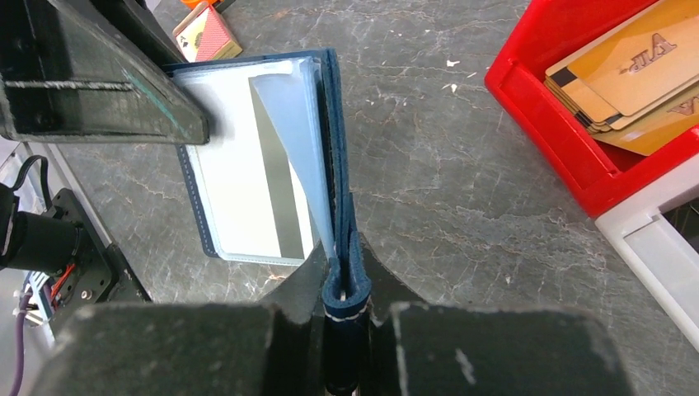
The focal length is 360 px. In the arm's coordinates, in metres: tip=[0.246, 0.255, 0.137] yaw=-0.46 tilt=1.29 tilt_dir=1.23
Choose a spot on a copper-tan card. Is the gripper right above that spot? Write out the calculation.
Copper-tan card: pixel (644, 61)
Going straight down, the gripper lands at: (343, 239)
Gap right in the picture ≈ 0.161 m
Gap up in the picture ≈ 0.122 m
Picture right, in the arm's axes = (cos(yaw), sin(yaw)) = (cos(-0.46), sin(-0.46)) = (0.896, -0.444)
Picture up, in the arm's axes = (-sin(yaw), cos(yaw)) = (0.444, 0.896)
Move = gap right * picture right + gap up * picture up = 0.161 * (0.896, -0.444) + 0.122 * (0.444, 0.896) = (0.198, 0.038) m
Target = tip + move = (0.246, 0.255) + (0.198, 0.038) = (0.444, 0.293) m
Length of the move = sqrt(0.198^2 + 0.038^2) = 0.202 m
Lined up (within 0.02 m)? 0.202 >= 0.02, so no
